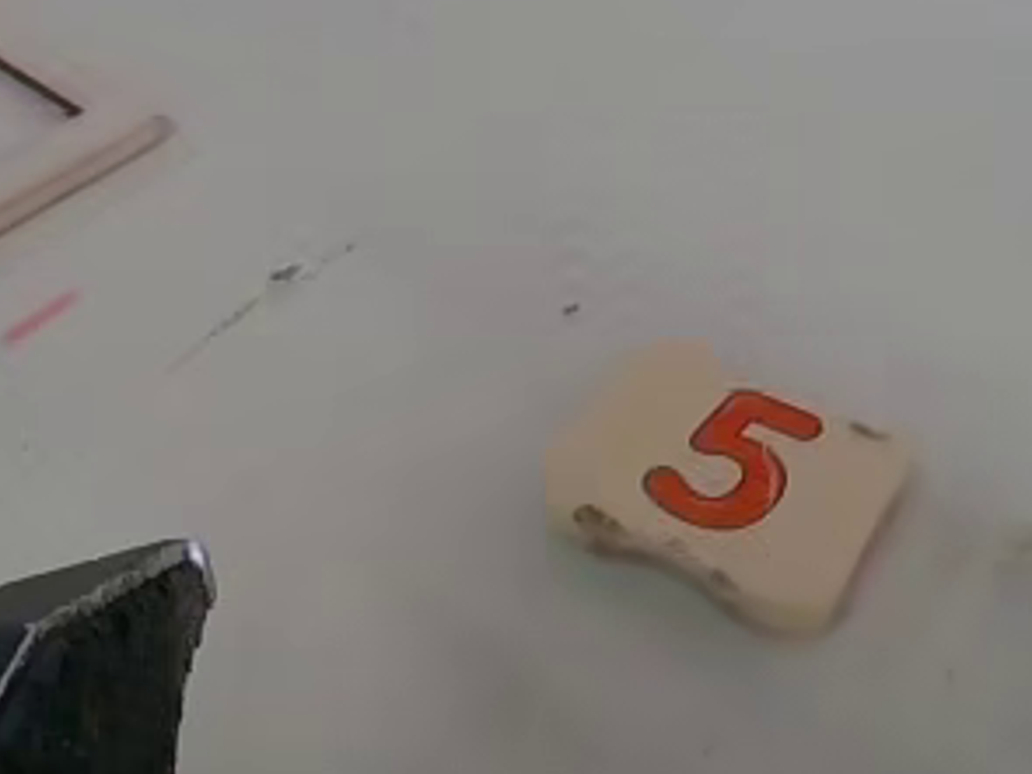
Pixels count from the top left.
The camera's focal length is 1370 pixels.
> Rotating the image by a half turn, which half holds the tile at pixel (711,478), left or right?
Left.
> Is a left pan the correct fix for the tile at pixel (711,478) being off-centre?
No.
